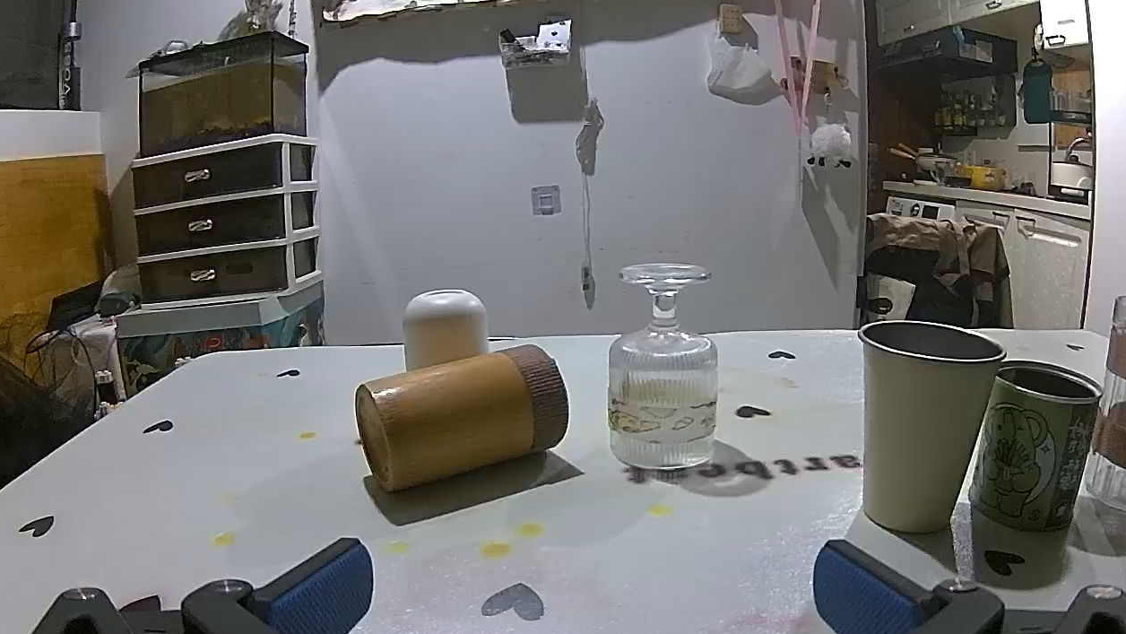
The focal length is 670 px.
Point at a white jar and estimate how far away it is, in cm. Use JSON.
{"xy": [447, 327], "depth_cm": 44.7}
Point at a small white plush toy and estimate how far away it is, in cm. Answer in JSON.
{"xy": [830, 141], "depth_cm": 121.1}
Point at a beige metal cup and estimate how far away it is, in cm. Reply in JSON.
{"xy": [931, 376], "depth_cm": 29.5}
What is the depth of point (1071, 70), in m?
1.957
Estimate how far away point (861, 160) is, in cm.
125.4
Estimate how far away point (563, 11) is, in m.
1.142
